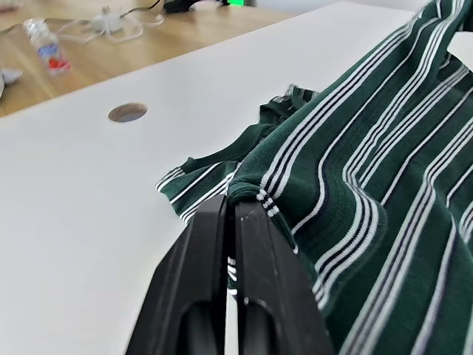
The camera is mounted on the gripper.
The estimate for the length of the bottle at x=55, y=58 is 4.1 in.
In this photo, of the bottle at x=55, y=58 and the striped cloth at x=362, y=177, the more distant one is the bottle.
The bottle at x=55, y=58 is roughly 1.5 in across.
